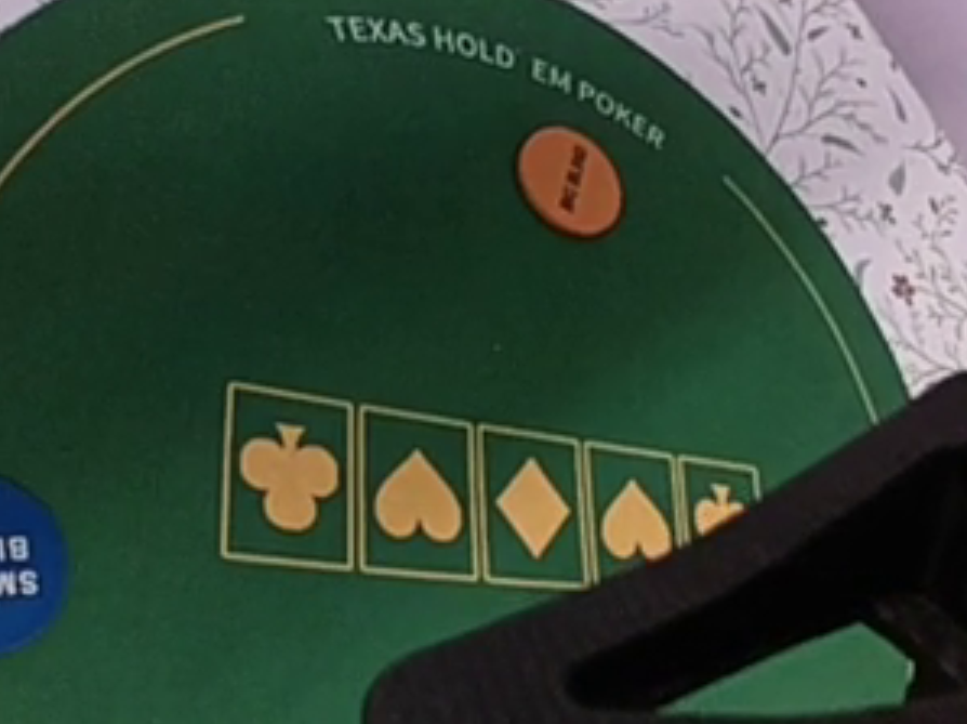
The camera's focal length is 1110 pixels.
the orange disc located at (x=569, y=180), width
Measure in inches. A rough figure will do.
approx. 2in
